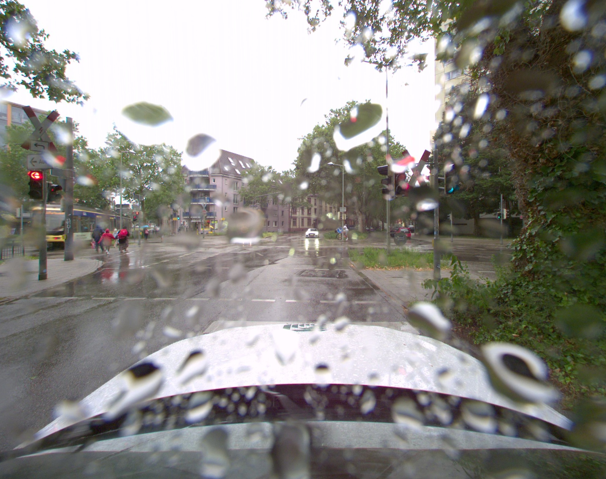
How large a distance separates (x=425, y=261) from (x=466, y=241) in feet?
10.8

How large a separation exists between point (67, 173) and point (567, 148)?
34.6 metres

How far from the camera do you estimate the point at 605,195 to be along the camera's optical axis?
2529 centimetres

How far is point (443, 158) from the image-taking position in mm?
6676

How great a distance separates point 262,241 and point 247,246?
5518mm

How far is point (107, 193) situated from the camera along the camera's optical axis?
3126 cm

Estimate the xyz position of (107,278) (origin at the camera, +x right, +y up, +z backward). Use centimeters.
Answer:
(-1088, -214, -1468)

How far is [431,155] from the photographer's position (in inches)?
266

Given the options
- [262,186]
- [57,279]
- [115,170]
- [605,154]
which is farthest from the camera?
[262,186]

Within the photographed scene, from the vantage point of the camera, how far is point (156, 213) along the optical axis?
195 ft

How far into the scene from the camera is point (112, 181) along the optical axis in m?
30.6

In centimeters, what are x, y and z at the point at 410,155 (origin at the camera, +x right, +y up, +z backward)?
(288, 223, -698)

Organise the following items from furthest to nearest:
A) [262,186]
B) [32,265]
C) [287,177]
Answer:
[287,177] > [262,186] > [32,265]

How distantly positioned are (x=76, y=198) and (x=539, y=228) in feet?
165

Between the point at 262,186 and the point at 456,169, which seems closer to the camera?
the point at 456,169

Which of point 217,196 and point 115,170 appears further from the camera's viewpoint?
point 217,196

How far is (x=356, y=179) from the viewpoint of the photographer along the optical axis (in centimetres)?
3494

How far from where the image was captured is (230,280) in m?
7.29

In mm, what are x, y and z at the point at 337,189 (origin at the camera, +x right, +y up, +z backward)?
(5696, 8085, -42784)

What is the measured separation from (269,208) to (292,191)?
7.02 meters

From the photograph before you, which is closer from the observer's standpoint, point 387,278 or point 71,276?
point 387,278

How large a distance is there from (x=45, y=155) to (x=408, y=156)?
10.3 meters

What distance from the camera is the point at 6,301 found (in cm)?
554
